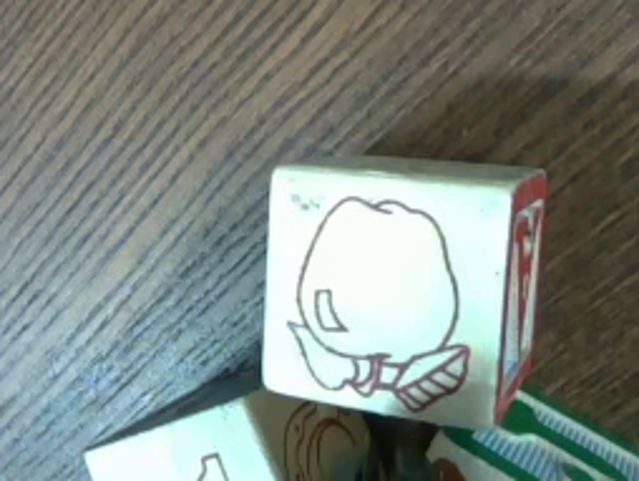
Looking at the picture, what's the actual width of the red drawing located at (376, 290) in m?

0.020 m.

